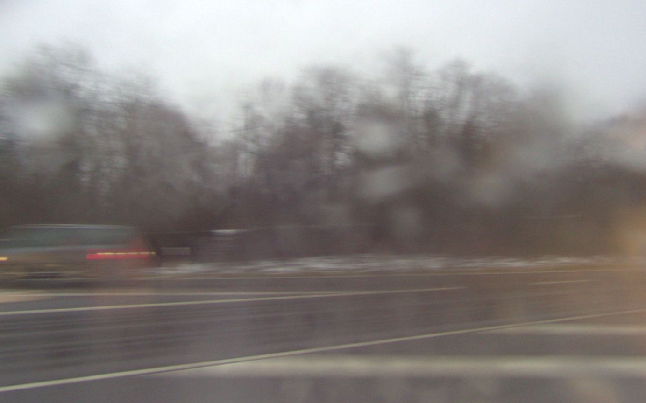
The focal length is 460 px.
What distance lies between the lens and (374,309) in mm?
23251

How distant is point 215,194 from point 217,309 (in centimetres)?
1276

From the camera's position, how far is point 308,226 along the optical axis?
911 inches

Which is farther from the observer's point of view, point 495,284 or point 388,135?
point 495,284

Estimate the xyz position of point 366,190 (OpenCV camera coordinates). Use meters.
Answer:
(2.16, -0.54, 23.87)

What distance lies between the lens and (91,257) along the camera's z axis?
39.9ft

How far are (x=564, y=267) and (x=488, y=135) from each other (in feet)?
26.3

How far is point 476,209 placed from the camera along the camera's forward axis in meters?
26.0

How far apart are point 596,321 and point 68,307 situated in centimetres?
906

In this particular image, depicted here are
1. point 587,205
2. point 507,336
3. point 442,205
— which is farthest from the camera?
point 587,205

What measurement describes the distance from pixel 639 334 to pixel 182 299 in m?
7.94

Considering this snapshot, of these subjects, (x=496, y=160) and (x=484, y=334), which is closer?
(x=484, y=334)

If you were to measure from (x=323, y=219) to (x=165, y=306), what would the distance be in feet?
50.9

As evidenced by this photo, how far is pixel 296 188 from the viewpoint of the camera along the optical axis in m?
22.5

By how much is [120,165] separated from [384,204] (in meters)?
12.8

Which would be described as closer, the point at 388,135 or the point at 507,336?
the point at 507,336

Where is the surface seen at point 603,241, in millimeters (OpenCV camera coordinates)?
(16916, 2414, 29489)

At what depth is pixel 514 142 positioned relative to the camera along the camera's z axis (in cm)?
2727

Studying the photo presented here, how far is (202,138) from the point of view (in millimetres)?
21488

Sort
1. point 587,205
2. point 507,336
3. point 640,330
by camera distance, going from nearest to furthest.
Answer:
point 507,336, point 640,330, point 587,205

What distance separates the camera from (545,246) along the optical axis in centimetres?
2709

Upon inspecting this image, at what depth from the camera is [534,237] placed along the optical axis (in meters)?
26.7

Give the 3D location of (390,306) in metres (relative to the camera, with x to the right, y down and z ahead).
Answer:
(3.33, 5.07, 23.15)
